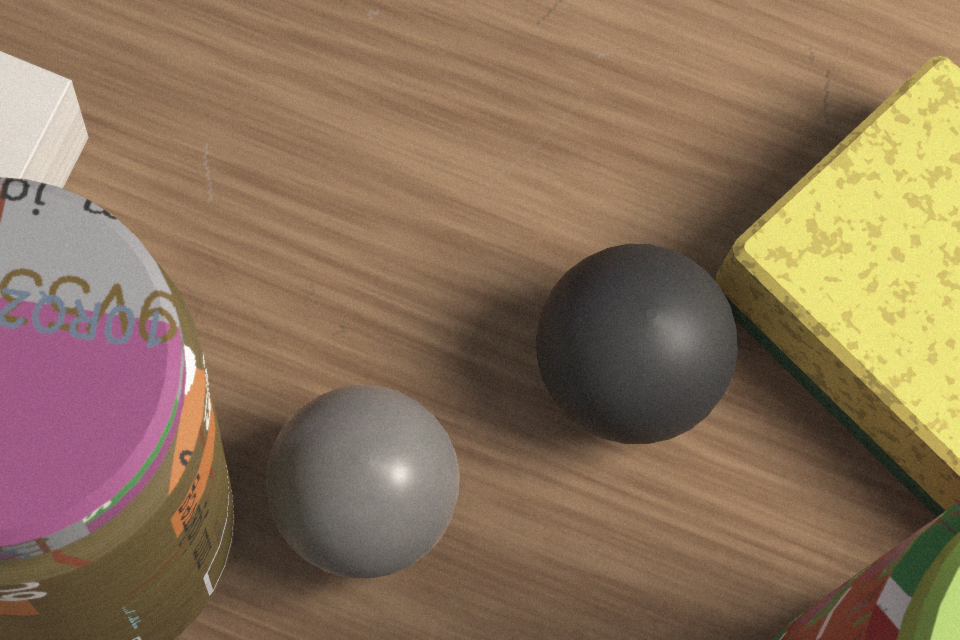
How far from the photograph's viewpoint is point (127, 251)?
31.5 centimetres

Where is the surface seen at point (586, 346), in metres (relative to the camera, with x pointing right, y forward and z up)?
(0.022, 0.416, -0.005)

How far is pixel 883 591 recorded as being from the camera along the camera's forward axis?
322 millimetres

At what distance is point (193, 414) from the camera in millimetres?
327

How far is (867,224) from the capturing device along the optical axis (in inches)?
17.14

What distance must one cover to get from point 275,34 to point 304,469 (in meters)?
0.12

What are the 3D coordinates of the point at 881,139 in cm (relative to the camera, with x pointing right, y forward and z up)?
(8.7, 44.2, 3.9)

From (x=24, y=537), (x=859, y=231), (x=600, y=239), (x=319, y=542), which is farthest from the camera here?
(x=600, y=239)

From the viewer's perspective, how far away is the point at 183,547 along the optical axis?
363mm

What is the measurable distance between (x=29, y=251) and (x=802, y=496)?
20.1 centimetres

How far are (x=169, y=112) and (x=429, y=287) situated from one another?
7.2 cm

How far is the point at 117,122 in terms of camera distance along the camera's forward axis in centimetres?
46.3

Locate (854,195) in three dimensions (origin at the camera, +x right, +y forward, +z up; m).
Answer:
(0.081, 0.437, 0.027)

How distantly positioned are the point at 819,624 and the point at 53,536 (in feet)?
0.47

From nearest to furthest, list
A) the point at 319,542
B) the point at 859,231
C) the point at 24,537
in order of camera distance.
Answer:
the point at 24,537 → the point at 319,542 → the point at 859,231

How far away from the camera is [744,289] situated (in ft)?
1.45

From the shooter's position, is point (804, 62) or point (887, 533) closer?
point (887, 533)

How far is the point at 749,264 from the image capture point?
0.43 metres

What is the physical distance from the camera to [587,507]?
444 millimetres

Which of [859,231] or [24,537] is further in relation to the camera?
[859,231]

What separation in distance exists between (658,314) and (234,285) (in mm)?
100

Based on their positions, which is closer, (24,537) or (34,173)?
(24,537)

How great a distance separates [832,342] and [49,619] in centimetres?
17.3
